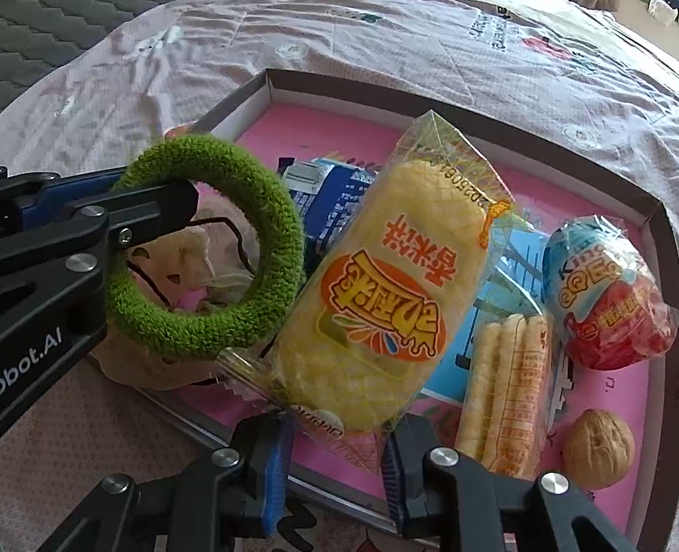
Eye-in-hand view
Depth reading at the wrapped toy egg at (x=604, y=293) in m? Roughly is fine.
About 0.12 metres
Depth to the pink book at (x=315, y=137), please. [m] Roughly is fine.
About 0.24 metres
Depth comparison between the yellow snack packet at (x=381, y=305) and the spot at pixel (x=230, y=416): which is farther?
The spot at pixel (x=230, y=416)
